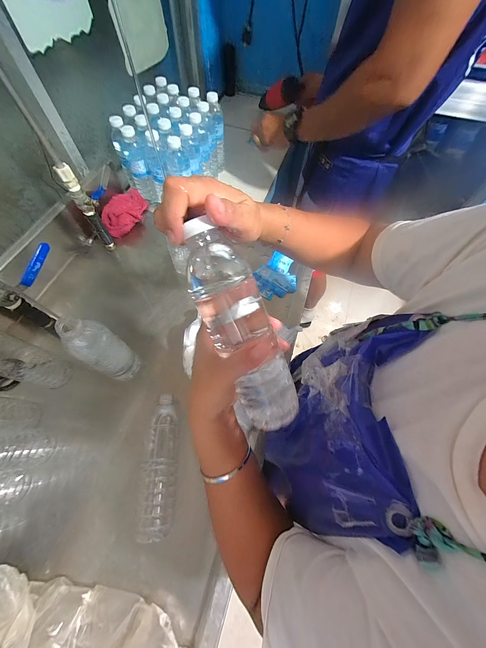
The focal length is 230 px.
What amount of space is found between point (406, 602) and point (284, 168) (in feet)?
3.054

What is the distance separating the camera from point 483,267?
188 millimetres

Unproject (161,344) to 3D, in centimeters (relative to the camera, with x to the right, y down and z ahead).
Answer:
(-17.9, 4.5, 50.7)

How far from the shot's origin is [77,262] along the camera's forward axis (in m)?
0.591

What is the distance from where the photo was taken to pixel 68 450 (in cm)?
41.9

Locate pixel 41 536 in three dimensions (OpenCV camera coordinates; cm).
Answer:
(-31.9, 33.7, 36.6)

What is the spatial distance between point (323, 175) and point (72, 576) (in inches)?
39.95

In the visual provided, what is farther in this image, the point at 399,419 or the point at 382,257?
the point at 382,257

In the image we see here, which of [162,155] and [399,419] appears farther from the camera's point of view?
[162,155]

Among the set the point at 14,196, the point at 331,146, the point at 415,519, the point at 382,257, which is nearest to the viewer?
the point at 415,519

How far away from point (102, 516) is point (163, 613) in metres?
0.163

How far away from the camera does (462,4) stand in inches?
22.86

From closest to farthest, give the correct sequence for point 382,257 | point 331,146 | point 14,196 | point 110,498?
point 382,257, point 110,498, point 14,196, point 331,146

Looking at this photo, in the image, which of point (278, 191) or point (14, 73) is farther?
point (278, 191)

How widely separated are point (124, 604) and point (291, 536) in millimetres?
305

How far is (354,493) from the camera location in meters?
0.175

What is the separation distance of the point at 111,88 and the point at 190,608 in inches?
43.68

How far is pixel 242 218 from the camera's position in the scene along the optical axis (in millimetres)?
199

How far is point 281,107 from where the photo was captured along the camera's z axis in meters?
0.918

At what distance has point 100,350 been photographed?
1.153 ft

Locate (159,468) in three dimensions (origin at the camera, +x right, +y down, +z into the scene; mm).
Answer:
(-132, 229, 366)

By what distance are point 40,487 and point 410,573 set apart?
0.531 metres

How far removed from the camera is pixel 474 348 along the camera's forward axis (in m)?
0.169
